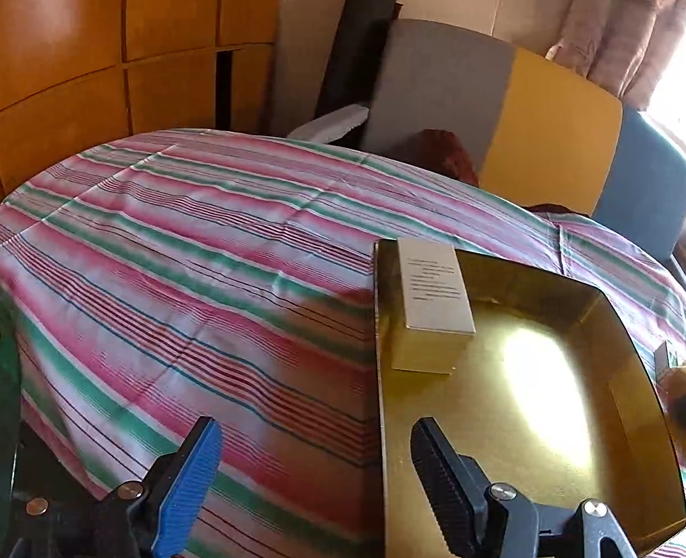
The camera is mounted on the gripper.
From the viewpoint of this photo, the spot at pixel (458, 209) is 48 centimetres away.
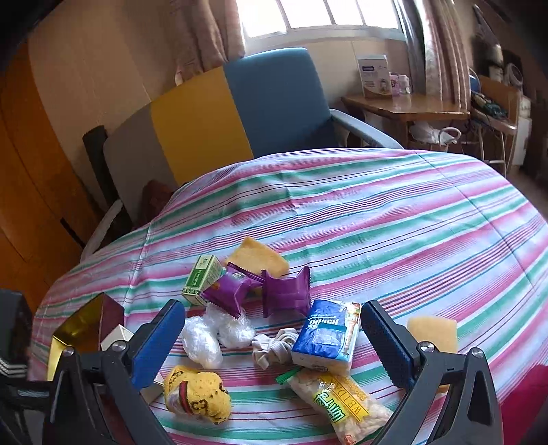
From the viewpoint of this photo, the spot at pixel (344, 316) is 19 centimetres away.
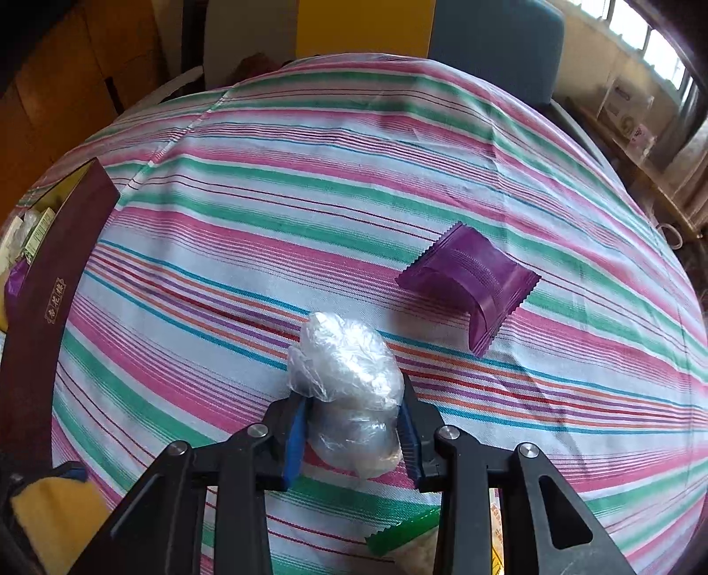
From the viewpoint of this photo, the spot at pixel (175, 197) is 17 centimetres away.
